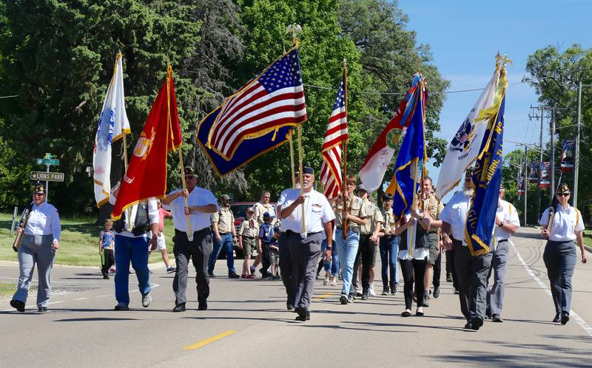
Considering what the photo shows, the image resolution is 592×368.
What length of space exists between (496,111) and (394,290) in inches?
238

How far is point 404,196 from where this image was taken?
1383 cm

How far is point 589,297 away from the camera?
1823 centimetres

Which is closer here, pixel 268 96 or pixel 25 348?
pixel 25 348

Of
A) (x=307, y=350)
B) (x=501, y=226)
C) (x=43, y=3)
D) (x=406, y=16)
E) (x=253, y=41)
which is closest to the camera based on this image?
(x=307, y=350)

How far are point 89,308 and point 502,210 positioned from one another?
20.9ft

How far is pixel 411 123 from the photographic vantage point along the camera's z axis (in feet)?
47.5

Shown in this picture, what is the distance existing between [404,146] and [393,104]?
49765mm

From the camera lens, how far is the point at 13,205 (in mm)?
59594

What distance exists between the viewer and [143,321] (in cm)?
1196

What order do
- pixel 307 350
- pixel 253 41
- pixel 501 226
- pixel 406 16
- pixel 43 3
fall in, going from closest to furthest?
pixel 307 350, pixel 501 226, pixel 43 3, pixel 253 41, pixel 406 16

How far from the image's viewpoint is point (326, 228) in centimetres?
1255

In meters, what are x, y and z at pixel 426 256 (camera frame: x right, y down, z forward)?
(1.93, 1.08, 13.50)

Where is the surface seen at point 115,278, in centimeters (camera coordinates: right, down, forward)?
(-261, 137, 1323)

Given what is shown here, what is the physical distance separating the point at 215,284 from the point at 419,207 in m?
6.55

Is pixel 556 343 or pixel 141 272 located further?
pixel 141 272

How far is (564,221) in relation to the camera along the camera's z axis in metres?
13.3

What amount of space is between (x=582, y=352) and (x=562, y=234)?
3.50 meters

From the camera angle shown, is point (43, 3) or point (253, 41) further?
point (253, 41)

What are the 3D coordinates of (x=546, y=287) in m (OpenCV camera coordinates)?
(5.57, 2.30, 20.31)

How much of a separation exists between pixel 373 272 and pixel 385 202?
8.78ft

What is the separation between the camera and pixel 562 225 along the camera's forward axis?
43.6 feet

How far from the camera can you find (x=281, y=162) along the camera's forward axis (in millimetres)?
47781
